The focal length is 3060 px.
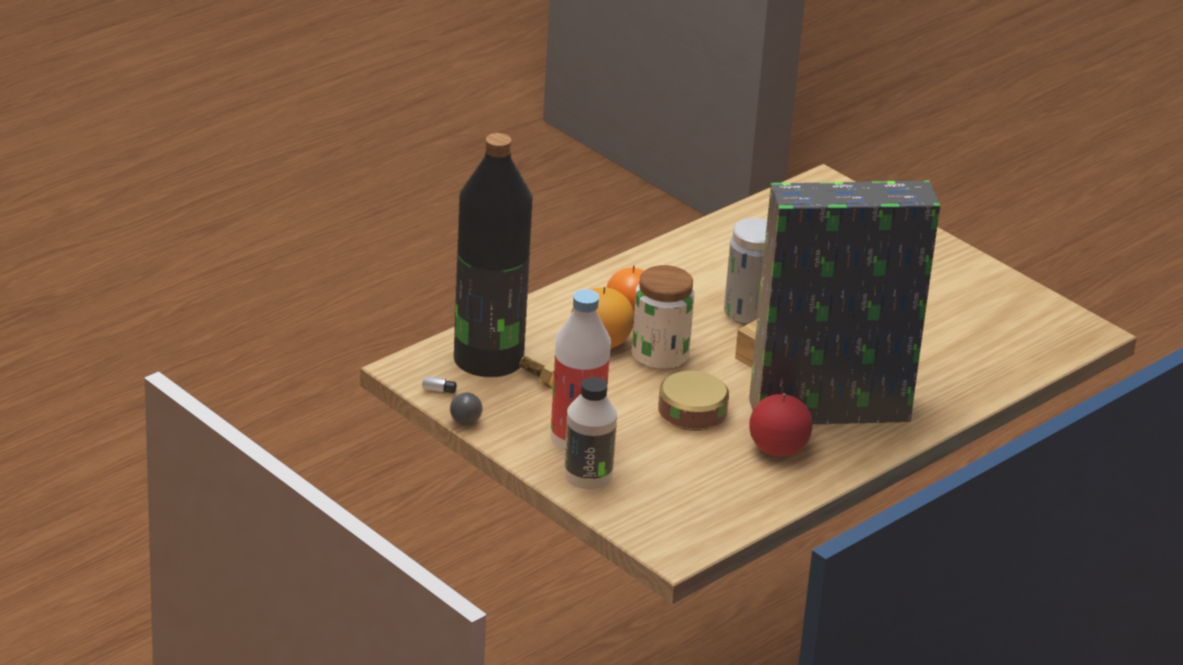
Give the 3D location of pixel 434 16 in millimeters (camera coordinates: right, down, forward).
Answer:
(-307, -621, 6007)

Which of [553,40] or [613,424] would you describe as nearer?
[613,424]

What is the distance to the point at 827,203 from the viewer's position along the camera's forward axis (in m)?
3.553

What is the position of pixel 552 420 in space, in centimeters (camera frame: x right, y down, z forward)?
(-4.7, 10.5, 364.2)

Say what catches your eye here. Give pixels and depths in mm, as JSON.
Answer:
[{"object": "bolt", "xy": [539, 370], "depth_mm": 3753}, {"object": "box", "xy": [845, 297], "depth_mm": 3619}]

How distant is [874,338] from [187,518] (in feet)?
2.756

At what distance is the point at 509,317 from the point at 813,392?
0.380 m

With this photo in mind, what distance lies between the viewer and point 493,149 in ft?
11.881

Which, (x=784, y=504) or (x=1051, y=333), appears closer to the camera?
(x=784, y=504)

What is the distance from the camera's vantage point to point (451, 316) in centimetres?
510.3

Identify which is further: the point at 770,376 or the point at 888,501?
the point at 888,501

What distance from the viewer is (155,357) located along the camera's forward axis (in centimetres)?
495.1

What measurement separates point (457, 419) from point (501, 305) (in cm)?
15.5

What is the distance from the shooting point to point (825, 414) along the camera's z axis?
12.168 feet

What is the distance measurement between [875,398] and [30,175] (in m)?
2.195

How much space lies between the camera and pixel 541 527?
4625 mm

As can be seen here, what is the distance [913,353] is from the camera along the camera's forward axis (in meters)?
3.675

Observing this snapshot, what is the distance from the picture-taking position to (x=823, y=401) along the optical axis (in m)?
3.698
